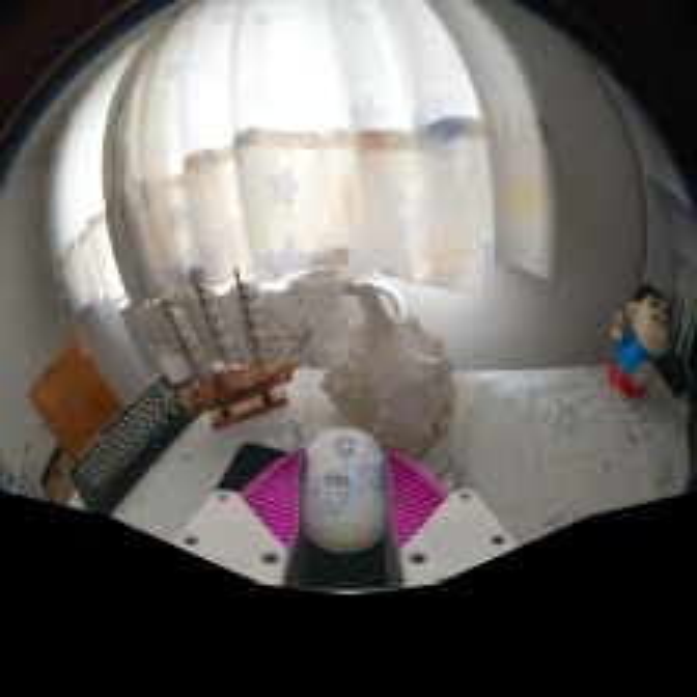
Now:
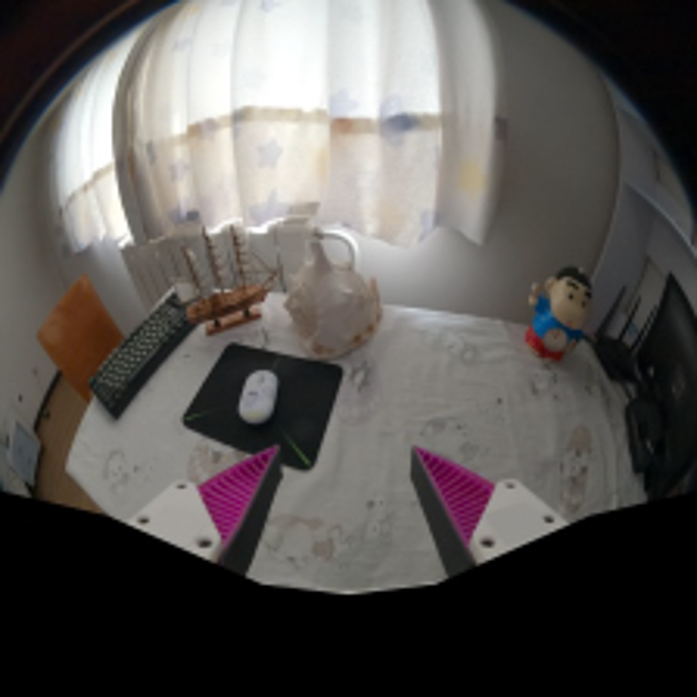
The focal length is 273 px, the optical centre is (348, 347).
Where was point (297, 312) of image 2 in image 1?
[343, 398]
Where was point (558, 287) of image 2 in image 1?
[641, 311]
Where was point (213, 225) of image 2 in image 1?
[218, 282]
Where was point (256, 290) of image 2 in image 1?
[278, 366]
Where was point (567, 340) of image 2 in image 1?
[651, 370]
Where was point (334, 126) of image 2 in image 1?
[361, 141]
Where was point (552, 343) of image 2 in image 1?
[639, 379]
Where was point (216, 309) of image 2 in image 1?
[221, 394]
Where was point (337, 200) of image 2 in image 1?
[375, 240]
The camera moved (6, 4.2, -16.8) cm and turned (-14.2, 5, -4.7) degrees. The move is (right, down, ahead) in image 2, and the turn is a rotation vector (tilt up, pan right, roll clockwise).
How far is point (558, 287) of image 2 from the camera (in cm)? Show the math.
In image 1: (641, 311)
Lens distortion: too large to triangulate
Estimated depth: about 42.7 cm
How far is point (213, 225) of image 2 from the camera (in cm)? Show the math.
In image 1: (218, 282)
Lens distortion: too large to triangulate
Estimated depth: about 68.1 cm
